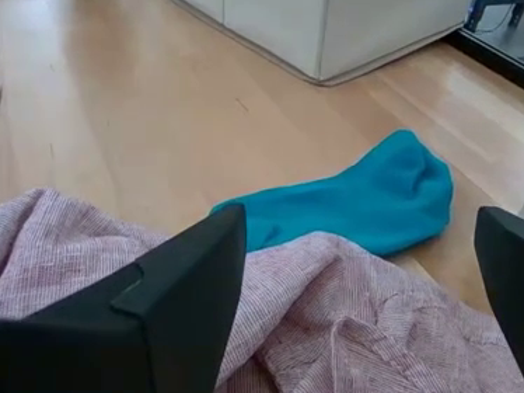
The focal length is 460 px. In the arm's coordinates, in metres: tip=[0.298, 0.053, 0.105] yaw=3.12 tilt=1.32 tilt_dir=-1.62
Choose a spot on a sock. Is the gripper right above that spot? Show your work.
Sock: pixel (346, 208)
Going straight down, the gripper lands at: (334, 376)
Offset right in the picture ≈ 0.015 m
Offset up in the picture ≈ 0.139 m
Picture right, in the arm's axes = (cos(yaw), sin(yaw)) = (cos(3.12), sin(3.12)) = (-1.000, 0.022)
Picture up, in the arm's axes = (-sin(yaw), cos(yaw)) = (-0.022, -1.000)
Move = offset right * picture right + offset up * picture up = 0.015 * (-1.000, 0.022) + 0.139 * (-0.022, -1.000) = (-0.018, -0.139) m
Target = tip + move = (0.298, 0.053) + (-0.018, -0.139) = (0.280, -0.086) m
Length of the move = sqrt((-0.018)^2 + (-0.139)^2) = 0.140 m
Lined up (within 0.02 m)? 0.140 >= 0.02, so no
